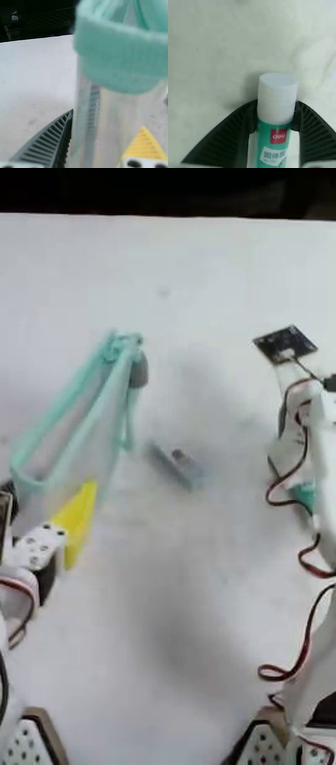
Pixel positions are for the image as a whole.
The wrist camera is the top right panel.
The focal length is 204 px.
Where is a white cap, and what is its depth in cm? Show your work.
Location: (277, 89)
Edge pixels: (275, 125), (278, 72)
Span in the image = sqrt((278 - 275)**2 + (125 - 72)**2) = 53 px
Actual span ~ 3.2 cm
Distance = focal length * actual span / span in the image = 204 * 3.2 / 53 = 12.3 cm
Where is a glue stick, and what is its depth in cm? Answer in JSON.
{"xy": [275, 146], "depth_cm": 12.3}
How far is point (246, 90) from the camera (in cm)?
13.4
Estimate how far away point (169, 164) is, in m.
0.155
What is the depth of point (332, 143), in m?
0.094
